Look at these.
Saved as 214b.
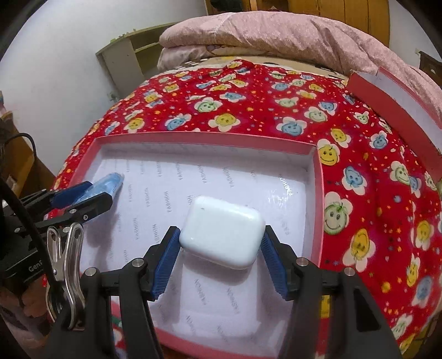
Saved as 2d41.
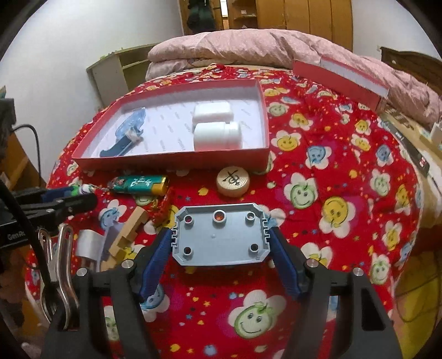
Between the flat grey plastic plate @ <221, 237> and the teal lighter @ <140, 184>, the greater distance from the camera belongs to the teal lighter.
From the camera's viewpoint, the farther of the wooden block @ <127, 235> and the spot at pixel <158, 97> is the spot at pixel <158, 97>.
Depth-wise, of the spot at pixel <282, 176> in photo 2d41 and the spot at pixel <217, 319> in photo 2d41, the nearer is the spot at pixel <217, 319> in photo 2d41.
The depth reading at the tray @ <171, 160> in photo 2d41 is 0.166 m.
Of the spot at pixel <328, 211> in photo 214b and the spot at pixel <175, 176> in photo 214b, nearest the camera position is the spot at pixel <328, 211> in photo 214b.
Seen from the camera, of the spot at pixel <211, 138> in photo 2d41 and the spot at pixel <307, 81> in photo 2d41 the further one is the spot at pixel <307, 81> in photo 2d41.
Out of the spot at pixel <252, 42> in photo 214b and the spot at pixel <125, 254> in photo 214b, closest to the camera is the spot at pixel <125, 254> in photo 214b.
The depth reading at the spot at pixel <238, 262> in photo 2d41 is 0.101 m.
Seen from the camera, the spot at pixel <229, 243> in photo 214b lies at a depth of 0.100 m.
